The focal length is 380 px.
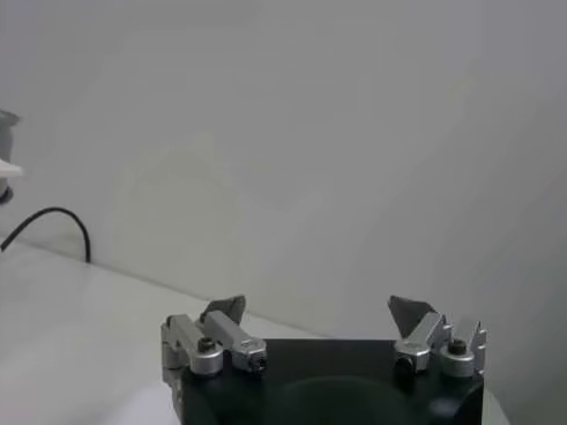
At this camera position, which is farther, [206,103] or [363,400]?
[206,103]

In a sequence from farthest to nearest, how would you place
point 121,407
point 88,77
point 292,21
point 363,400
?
point 88,77, point 292,21, point 121,407, point 363,400

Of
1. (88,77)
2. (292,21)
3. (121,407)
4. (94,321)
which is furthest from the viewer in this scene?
(88,77)

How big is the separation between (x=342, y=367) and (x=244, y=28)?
52.3 cm

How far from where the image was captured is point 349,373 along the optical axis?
0.466 feet

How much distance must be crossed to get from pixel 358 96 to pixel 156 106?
307 millimetres

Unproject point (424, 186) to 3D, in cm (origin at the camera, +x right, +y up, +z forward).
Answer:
(19.3, 3.6, 51.4)

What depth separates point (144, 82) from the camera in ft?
1.95

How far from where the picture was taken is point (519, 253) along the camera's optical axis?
0.50m

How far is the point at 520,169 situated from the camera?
48.4cm

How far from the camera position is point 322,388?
0.13 m

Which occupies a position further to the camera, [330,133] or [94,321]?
[330,133]

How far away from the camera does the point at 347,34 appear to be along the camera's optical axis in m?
0.52

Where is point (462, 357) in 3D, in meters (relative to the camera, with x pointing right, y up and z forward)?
(0.069, -0.056, 0.142)

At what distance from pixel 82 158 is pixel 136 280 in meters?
0.22

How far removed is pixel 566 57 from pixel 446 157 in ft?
0.61

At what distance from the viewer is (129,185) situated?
61.4 centimetres

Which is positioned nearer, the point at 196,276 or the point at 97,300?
the point at 97,300

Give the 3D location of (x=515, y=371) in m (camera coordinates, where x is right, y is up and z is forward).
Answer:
(0.327, -0.223, 0.513)

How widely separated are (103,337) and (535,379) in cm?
56.6

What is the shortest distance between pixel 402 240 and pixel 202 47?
403mm

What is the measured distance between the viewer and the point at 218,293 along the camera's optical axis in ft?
1.96

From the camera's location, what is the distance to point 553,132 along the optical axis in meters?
0.47
